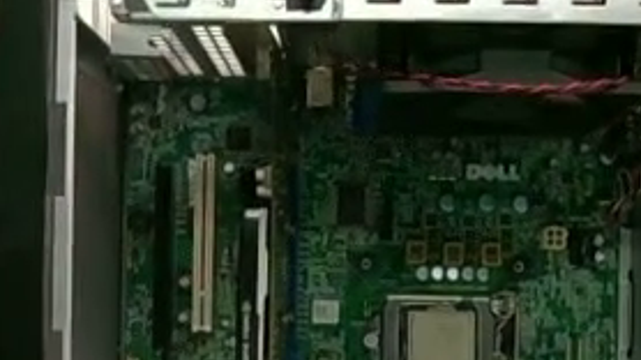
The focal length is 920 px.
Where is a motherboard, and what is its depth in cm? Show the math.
Location: (353, 271)
Opposite edges: (125, 327), (616, 327)
Size in the image = 616 - 125 = 491 px
True size ≈ 24.1 cm
Depth = focal length × true size / size in the image = 920 × 24.1 / 491 = 45.2 cm
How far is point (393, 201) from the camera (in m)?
0.447
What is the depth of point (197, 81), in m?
0.446
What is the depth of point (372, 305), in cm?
44.7
